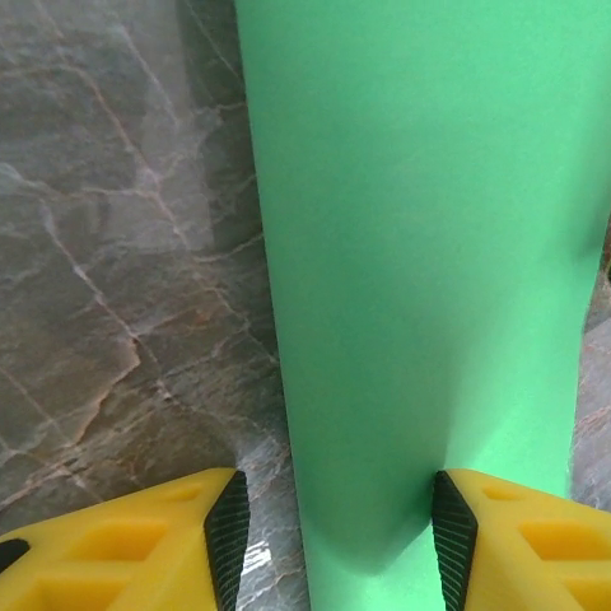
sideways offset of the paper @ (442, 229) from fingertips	Right 1.5cm
